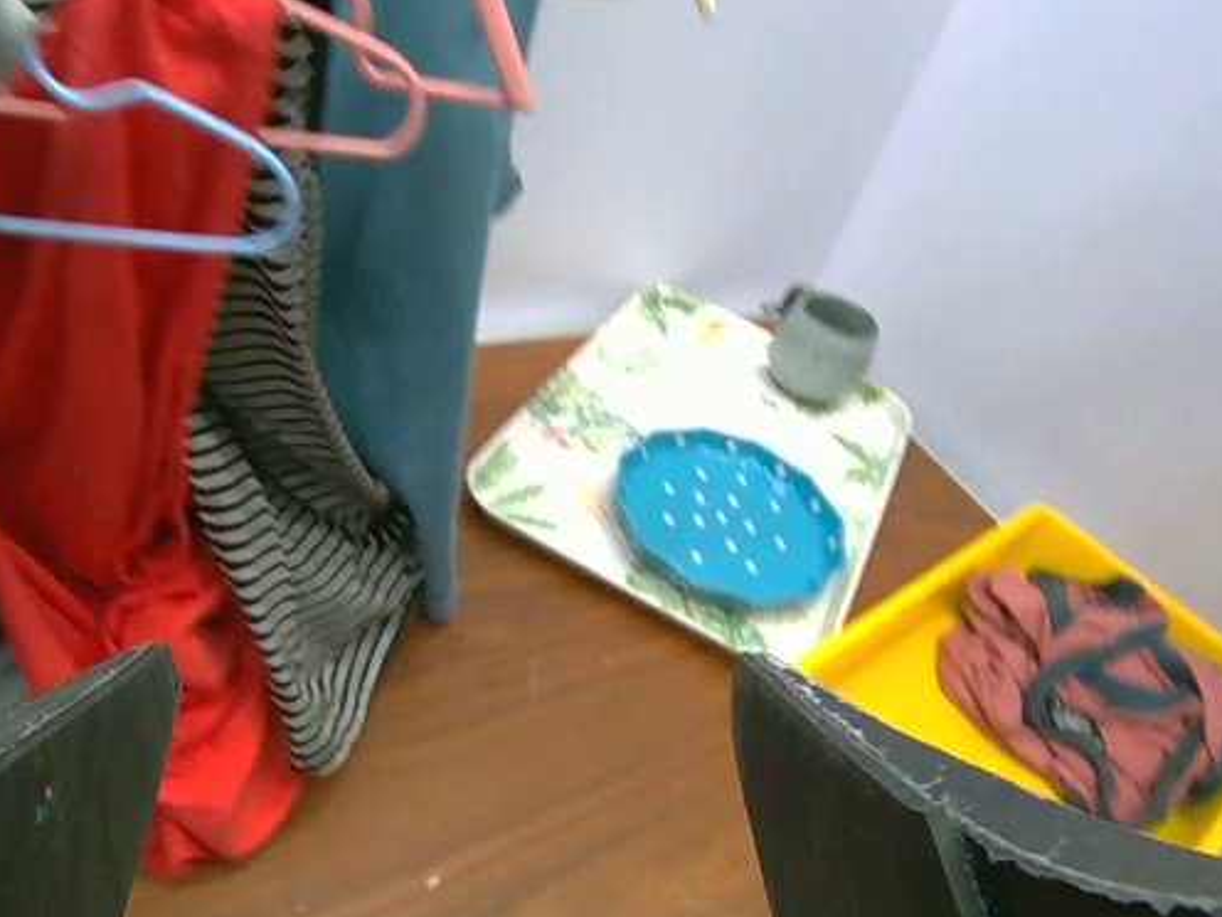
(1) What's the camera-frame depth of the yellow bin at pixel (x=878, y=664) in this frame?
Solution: About 72.6 centimetres.
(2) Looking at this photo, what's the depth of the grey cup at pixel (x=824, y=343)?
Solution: About 90.7 centimetres.
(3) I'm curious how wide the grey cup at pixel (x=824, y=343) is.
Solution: About 9.5 centimetres.
